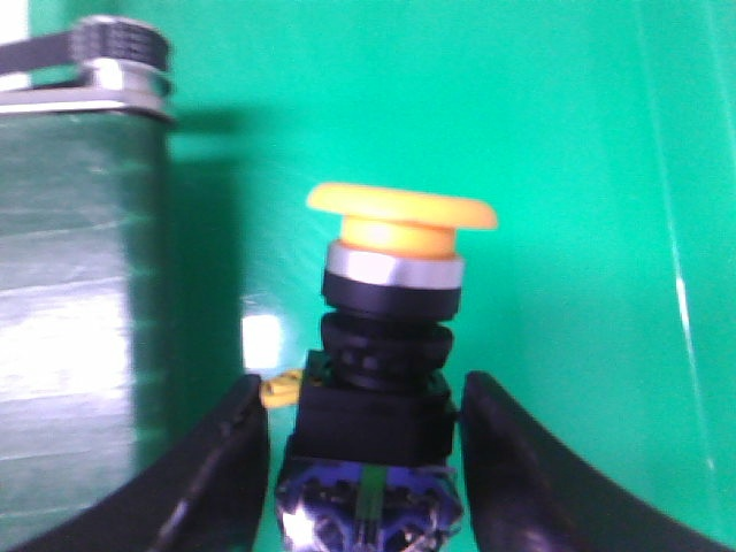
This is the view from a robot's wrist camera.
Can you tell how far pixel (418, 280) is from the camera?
Roughly 103 mm.
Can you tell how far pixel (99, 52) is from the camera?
Roughly 164 mm.
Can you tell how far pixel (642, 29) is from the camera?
Roughly 250 mm.
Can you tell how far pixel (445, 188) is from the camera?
Roughly 238 mm.
